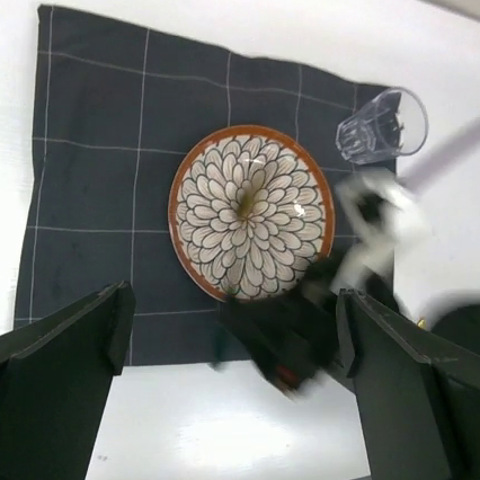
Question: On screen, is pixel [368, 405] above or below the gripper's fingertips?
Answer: below

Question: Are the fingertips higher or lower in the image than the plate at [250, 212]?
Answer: lower

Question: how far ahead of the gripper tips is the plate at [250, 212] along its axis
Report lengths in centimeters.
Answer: 28.5cm

